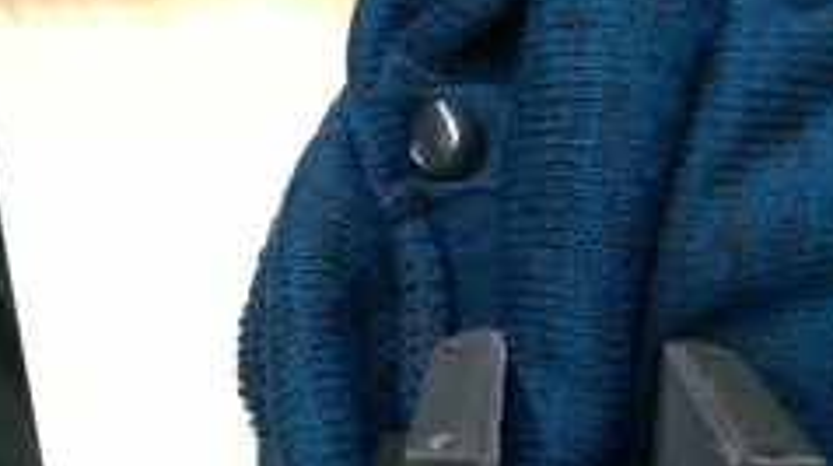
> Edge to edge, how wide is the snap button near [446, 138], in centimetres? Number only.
1.1
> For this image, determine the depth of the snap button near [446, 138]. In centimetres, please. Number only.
11.0
